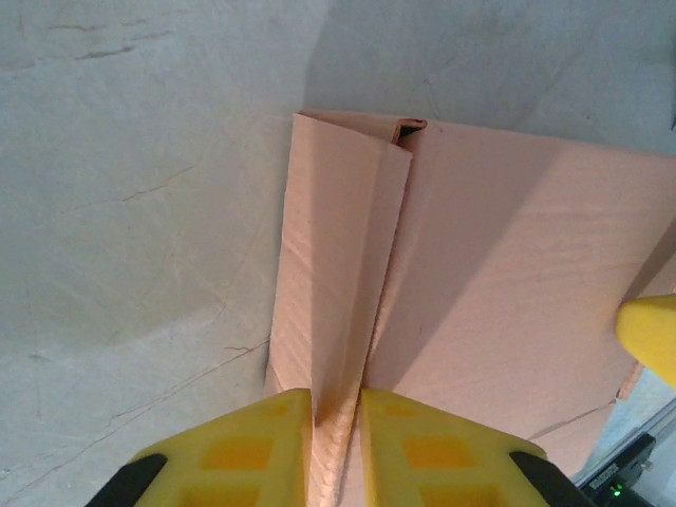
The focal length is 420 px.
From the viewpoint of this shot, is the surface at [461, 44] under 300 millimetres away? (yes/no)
Yes
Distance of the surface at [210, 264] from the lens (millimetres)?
About 103 millimetres
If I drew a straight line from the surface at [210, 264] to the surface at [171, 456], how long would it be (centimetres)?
About 5.0 centimetres
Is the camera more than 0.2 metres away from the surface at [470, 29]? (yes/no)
No
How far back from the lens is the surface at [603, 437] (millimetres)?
About 364 millimetres
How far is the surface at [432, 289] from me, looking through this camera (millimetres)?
About 91 millimetres
